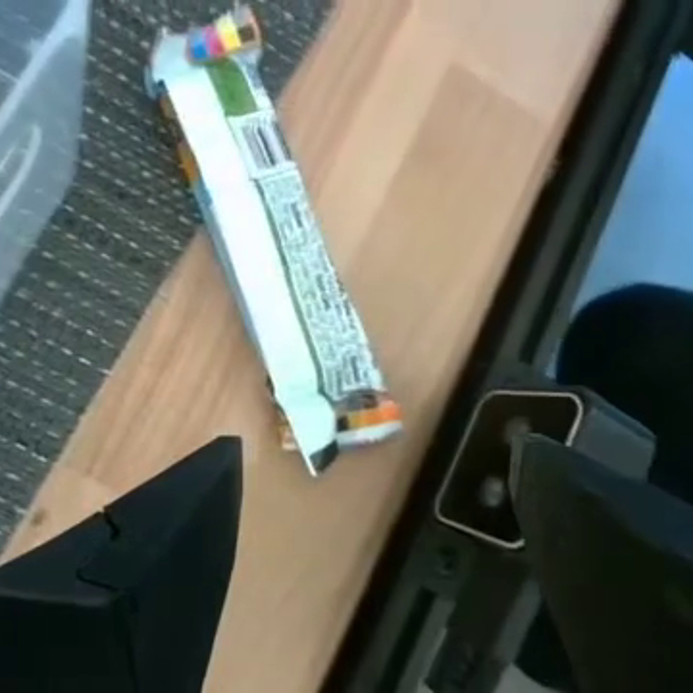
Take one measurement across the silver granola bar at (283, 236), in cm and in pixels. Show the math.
True span ≈ 3.1 cm
Edge pixels: (222, 260), (317, 224)
Span in pixels = √((317 - 222)² + (260 - 224)²) = 102 px
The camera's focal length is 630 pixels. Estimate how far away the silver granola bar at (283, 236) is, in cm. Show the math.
Distance = focal length · true span / span in pixels = 630 · 3.1 / 102 = 19.1 cm
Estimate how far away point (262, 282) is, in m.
0.183
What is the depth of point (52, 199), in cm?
17.8
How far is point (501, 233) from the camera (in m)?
0.230
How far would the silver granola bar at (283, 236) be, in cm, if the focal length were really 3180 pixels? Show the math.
Distance = focal length · true span / span in pixels = 3180 · 3.1 / 102 = 96.6 cm
